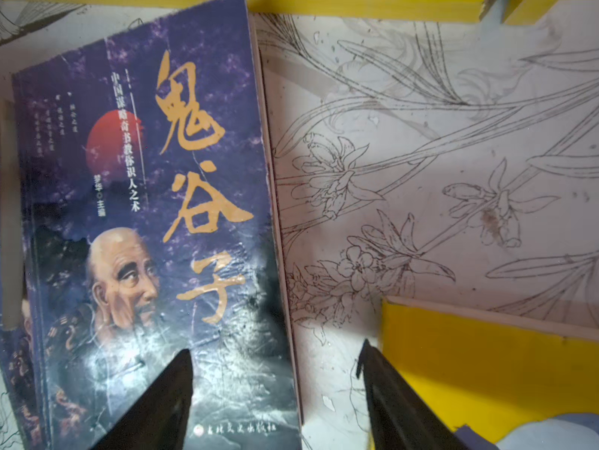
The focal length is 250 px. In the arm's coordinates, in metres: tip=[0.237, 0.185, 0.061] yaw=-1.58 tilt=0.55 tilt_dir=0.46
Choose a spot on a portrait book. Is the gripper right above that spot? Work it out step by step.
Portrait book: at (141, 218)
Where the gripper would land: (289, 332)
Error right in the image ≈ -0.078 m
Error up in the image ≈ 0.052 m
Image right, in the arm's axes = (cos(yaw), sin(yaw)) = (cos(-1.58), sin(-1.58)) = (-0.009, -1.000)
Image up, in the arm's axes = (-sin(yaw), cos(yaw)) = (1.000, -0.009)
Move = error right · image right + error up · image up = -0.078 · (-0.009, -1.000) + 0.052 · (1.000, -0.009) = (0.053, 0.078) m
New position = tip + move = (0.237, 0.185) + (0.053, 0.078) = (0.290, 0.263) m
Distance to move = √(0.053² + 0.078²) = 0.094 m
Lined up (within 0.02 m)? 0.094 ≥ 0.02, so no
